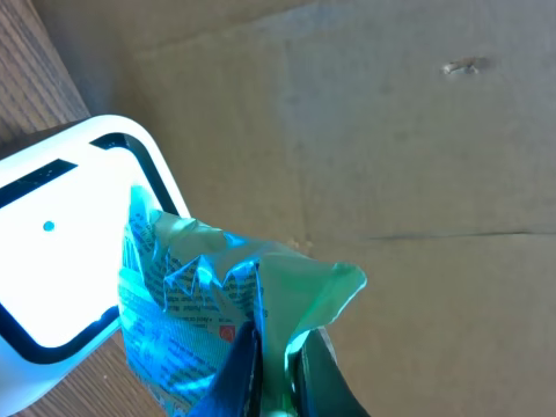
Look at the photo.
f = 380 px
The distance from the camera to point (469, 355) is 0.27 m.
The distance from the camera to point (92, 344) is 0.16 m.
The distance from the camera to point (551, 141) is 0.18 m.
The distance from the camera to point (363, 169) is 0.22 m.
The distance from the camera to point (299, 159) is 0.23 m.
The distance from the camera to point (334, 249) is 0.26 m.
